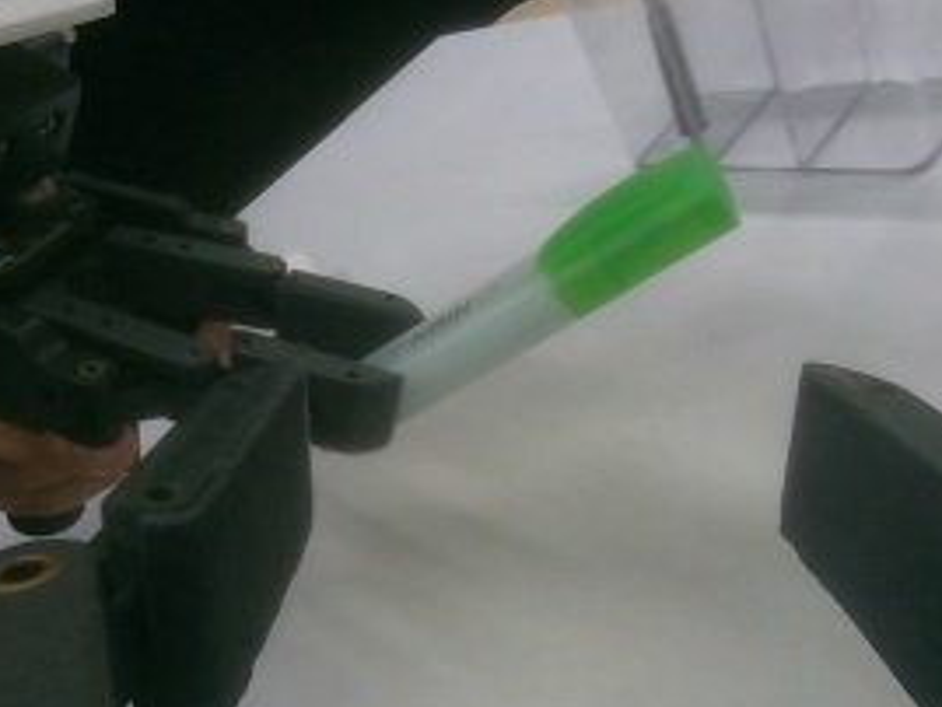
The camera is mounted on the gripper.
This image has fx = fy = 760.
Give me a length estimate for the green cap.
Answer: Roughly 1.6 inches at its longest.
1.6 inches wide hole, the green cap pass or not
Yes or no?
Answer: Yes
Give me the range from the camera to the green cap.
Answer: The green cap sits about 6.3 inches away.
